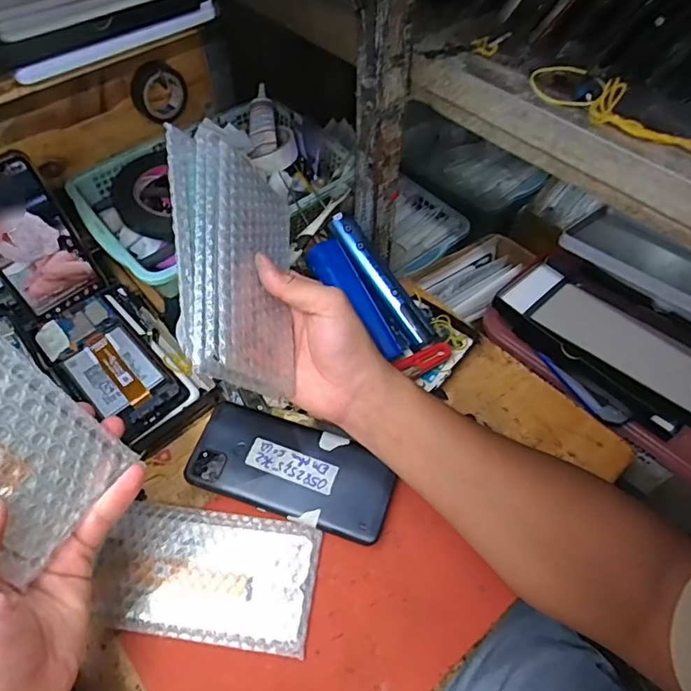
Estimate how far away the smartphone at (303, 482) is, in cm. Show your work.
Edge pixels: (199, 438), (389, 505)
Physical span parallel to the image plane ≈ 16.4 cm
Span in the image = sqrt((389 - 199)^2 + (505 - 438)^2) = 201 px
Focal length ≈ 520 px
Depth = focal length * physical span / span in the image = 520 * 16.4 / 201 = 42.4 cm
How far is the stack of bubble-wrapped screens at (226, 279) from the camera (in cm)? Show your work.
Edge pixels: (222, 139), (238, 387)
Physical span parallel to the image plane ≈ 17.6 cm
Span in the image = sqrt((238 - 222)^2 + (387 - 139)^2) = 249 px
Depth = focal length * physical span / span in the image = 520 * 17.6 / 249 = 36.8 cm
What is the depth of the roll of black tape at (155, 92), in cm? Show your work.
Edge pixels: (158, 60), (158, 124)
Physical span parallel to the image plane ≈ 6.7 cm
Span in the image = 124 - 60 = 64 px
Depth = focal length * physical span / span in the image = 520 * 6.7 / 64 = 54.4 cm
